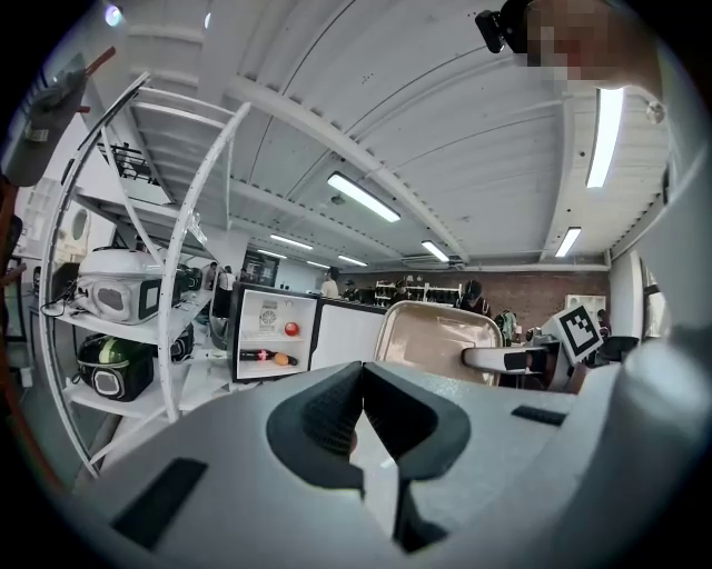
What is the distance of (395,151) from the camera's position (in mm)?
1579

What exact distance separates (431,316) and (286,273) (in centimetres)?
502.9

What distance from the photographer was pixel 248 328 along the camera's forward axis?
82.7 centimetres

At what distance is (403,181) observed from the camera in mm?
2052

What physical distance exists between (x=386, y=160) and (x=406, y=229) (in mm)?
1890

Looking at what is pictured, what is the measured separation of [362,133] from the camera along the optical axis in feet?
4.633

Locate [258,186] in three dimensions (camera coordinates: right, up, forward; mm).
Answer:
(-1797, 1730, 2541)

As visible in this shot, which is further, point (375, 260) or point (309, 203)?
point (375, 260)

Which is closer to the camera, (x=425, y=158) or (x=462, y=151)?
(x=462, y=151)

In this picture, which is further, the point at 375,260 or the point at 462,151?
the point at 375,260

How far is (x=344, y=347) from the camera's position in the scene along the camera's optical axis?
2.617ft

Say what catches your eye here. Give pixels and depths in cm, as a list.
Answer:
- container [434,346]: 21.4 cm

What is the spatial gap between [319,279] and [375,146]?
425.3 centimetres

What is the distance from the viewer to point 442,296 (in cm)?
423.3

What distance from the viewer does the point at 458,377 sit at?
18.2cm

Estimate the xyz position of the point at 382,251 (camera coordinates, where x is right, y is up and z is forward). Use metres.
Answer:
(0.684, 0.845, 4.680)

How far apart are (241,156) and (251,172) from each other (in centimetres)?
40.6

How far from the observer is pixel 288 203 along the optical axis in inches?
118.13
